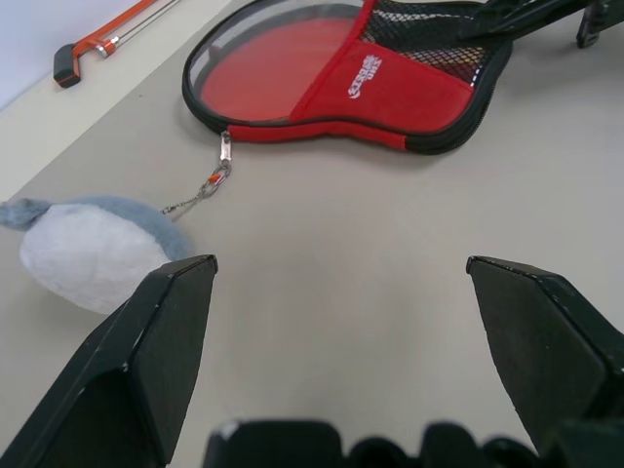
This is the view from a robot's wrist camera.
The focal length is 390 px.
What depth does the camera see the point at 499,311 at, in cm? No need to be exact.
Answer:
Roughly 9 centimetres.
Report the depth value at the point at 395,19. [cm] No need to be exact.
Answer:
The point at 395,19 sits about 28 centimetres away.
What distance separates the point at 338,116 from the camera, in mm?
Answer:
About 250 millimetres.
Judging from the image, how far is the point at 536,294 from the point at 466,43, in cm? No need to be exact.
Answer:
Around 23 centimetres, point to point.
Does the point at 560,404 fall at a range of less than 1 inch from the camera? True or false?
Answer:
false
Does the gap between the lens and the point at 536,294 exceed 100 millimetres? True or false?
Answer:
false
